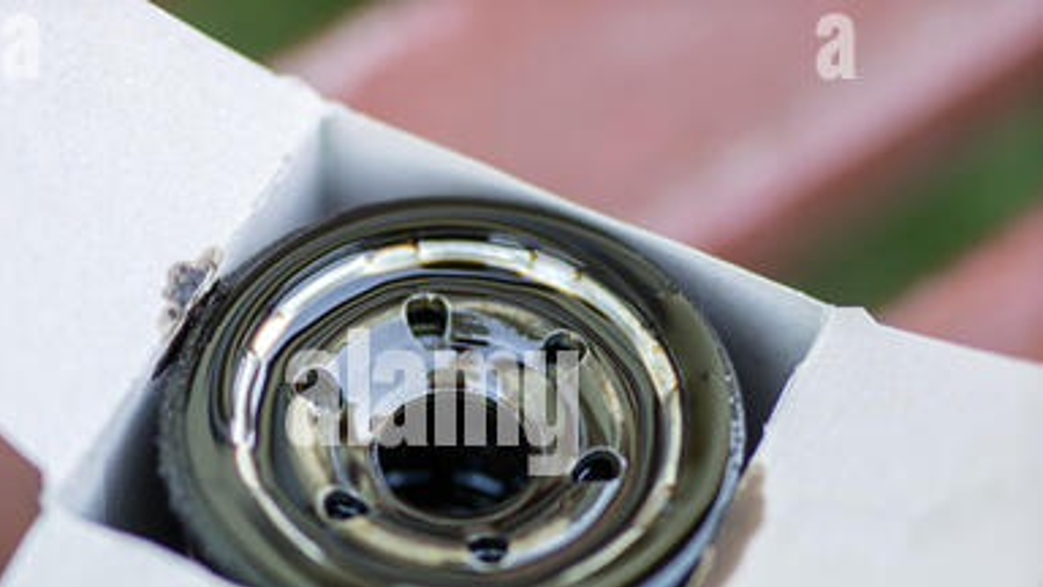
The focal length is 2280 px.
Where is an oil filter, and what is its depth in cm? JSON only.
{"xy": [457, 438], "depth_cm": 30.8}
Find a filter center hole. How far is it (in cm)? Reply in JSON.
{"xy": [454, 455], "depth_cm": 31.1}
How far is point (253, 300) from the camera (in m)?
0.292
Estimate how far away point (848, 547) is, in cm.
27.1
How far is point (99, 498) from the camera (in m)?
0.280
